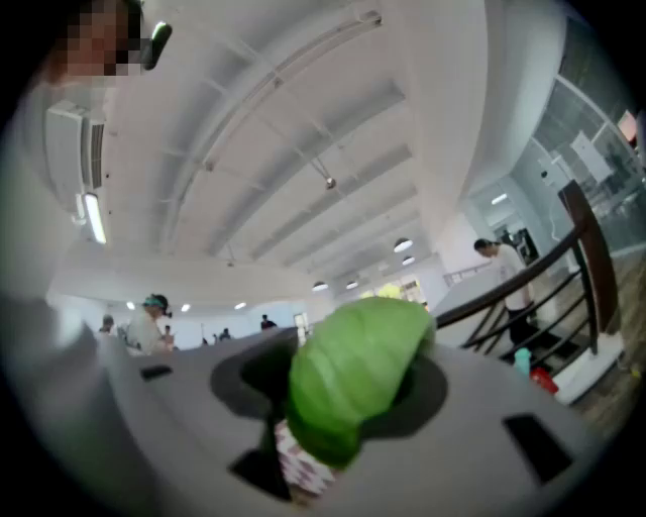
Please report the distance between the lens and the surface at (x=458, y=289).
(A) 1.74 metres (B) 0.83 metres (C) 0.40 metres
-> (A) 1.74 metres
Measure how much further back the surface at (x=395, y=223) is relative to the surface at (x=408, y=197).
(A) 0.72 metres (B) 1.39 metres (C) 0.38 metres
-> (B) 1.39 metres
what is distance between the surface at (x=449, y=208) and the surface at (x=464, y=248)
(A) 0.64 metres (B) 1.22 metres (C) 0.33 metres (D) 0.17 metres
-> (B) 1.22 metres
Which of the surface at (x=449, y=208) and the surface at (x=287, y=279) is at the front, depth-wise?
(A) the surface at (x=449, y=208) (B) the surface at (x=287, y=279)
-> (A) the surface at (x=449, y=208)
How far is the surface at (x=464, y=248) from me, looking through this camera?
(A) 2.97 metres (B) 4.33 metres
-> (A) 2.97 metres
